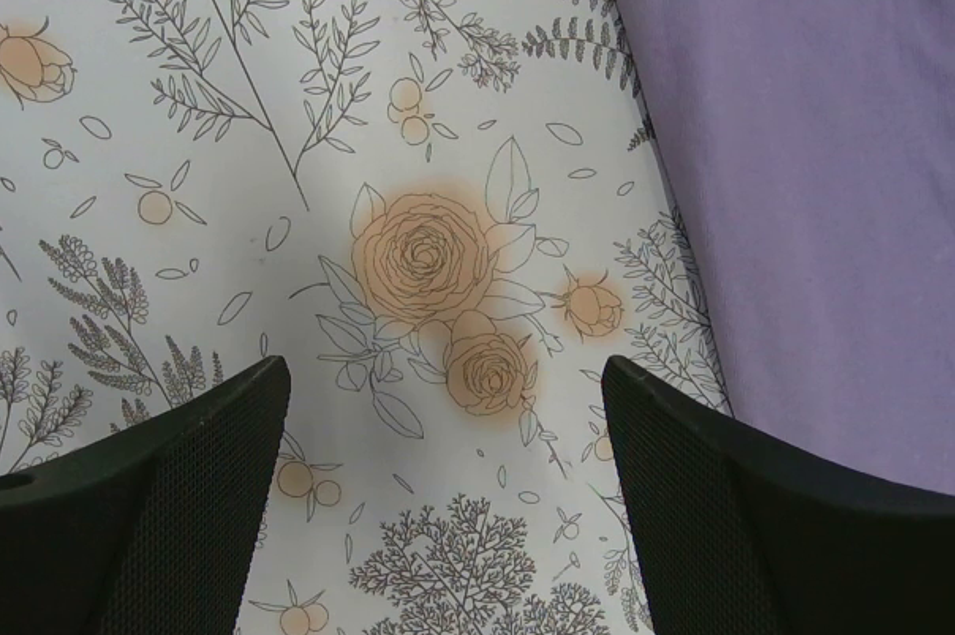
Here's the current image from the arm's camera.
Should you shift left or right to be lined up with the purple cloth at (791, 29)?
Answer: Right
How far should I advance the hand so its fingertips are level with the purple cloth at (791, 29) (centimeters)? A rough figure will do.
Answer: Around 10cm
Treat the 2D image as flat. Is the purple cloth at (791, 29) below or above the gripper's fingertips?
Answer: Above
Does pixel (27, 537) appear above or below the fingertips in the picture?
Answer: Below
